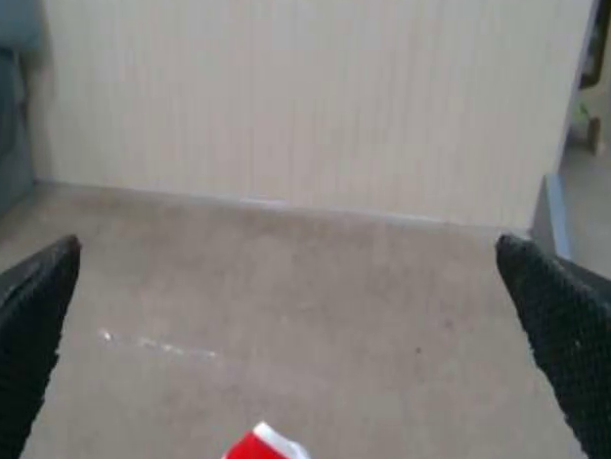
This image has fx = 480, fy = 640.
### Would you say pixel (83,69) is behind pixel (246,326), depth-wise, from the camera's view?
Yes

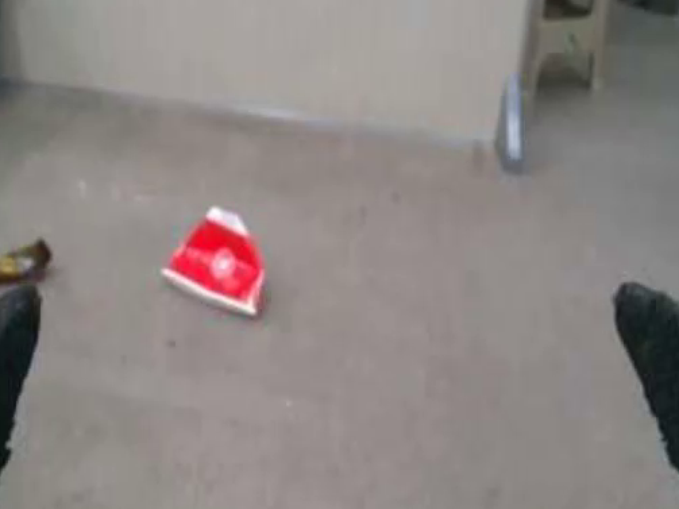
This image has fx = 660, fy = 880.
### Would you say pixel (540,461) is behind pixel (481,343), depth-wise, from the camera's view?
No

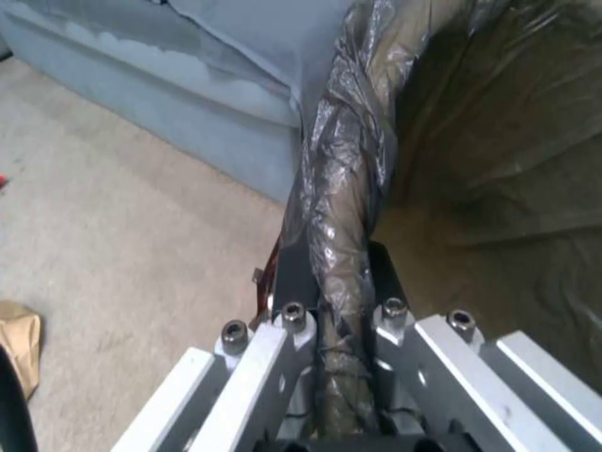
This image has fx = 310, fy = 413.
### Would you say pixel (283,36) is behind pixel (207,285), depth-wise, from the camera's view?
No

